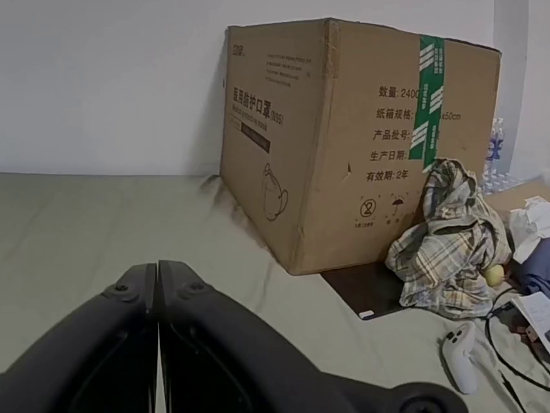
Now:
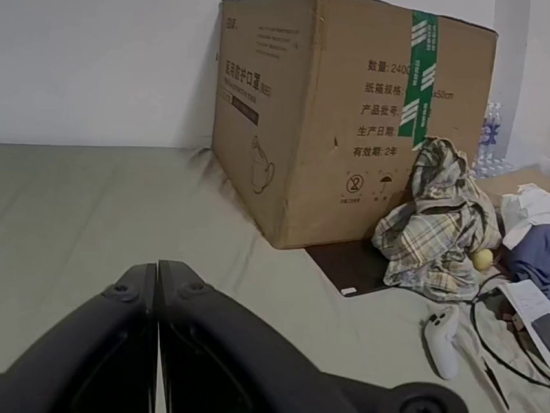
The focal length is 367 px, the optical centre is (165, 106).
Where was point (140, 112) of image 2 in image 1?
[148, 140]
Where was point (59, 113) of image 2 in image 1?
[67, 142]
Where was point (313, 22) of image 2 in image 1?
[325, 51]
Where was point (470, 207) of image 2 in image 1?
[481, 225]
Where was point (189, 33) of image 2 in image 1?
[196, 61]
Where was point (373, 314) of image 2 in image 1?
[391, 335]
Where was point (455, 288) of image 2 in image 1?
[469, 305]
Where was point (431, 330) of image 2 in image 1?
[449, 347]
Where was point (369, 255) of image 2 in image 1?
[383, 277]
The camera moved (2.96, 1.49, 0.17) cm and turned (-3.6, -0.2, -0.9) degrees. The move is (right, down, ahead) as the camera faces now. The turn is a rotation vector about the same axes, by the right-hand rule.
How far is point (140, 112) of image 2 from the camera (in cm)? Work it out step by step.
Same point in image 1: (148, 140)
Lens distortion: small
With the camera's turn undone = (148, 140) rotated by (3.6, 0.2, 0.9) degrees = (149, 117)
Parallax in x = 149 - 140 = 9 px, too small to triangulate
Depth by eye: about 120.5 cm
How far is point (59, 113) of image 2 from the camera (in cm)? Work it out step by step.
Same point in image 1: (67, 142)
Lens distortion: small
With the camera's turn undone = (67, 142) rotated by (3.6, 0.2, 0.9) degrees = (68, 117)
Parallax in x = 68 - 59 = 9 px, too small to triangulate
Depth by eye: about 117.2 cm
